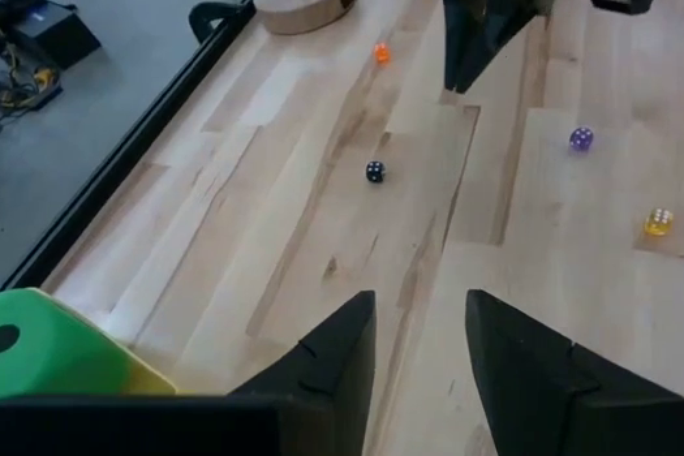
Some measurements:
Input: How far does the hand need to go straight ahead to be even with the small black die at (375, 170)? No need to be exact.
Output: 27 centimeters
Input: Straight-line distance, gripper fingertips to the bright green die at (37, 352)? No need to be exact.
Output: 25 centimeters
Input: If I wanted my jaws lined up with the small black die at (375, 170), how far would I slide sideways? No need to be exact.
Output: Left: 2 centimeters
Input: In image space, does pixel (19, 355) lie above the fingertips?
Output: No
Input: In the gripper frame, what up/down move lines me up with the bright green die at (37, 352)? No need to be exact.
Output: Down: 9 centimeters
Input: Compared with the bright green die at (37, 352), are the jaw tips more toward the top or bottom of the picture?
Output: Top
